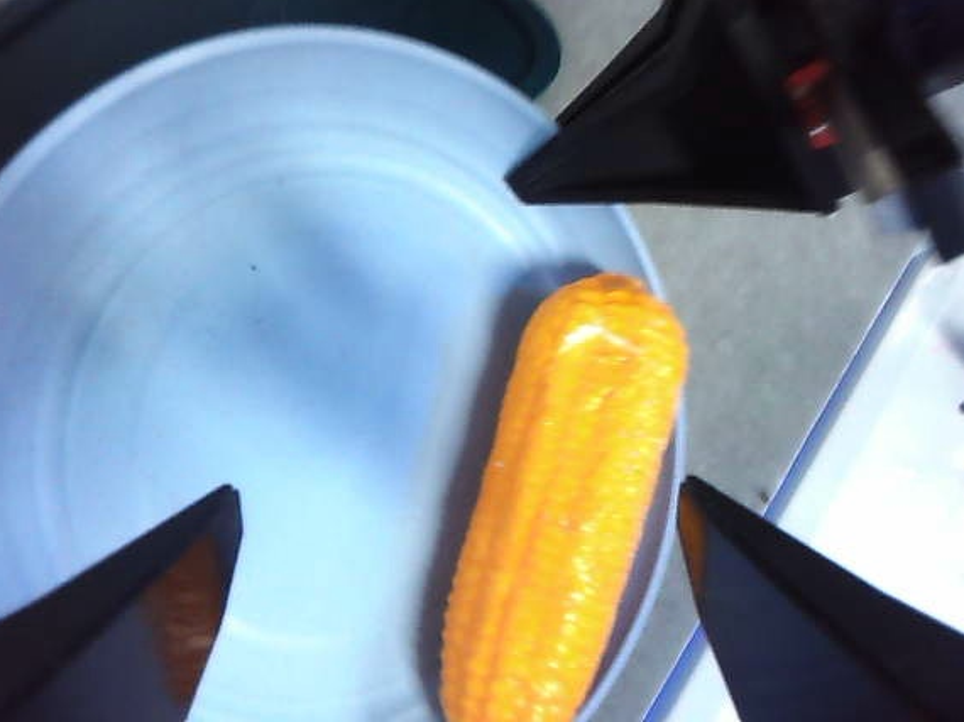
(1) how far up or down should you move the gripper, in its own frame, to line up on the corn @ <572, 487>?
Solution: Go 0.051m down.
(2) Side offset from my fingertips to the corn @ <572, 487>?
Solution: For the corn @ <572, 487>: 0.030m to the right.
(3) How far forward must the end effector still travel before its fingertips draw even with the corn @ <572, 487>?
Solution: 0.083m more.
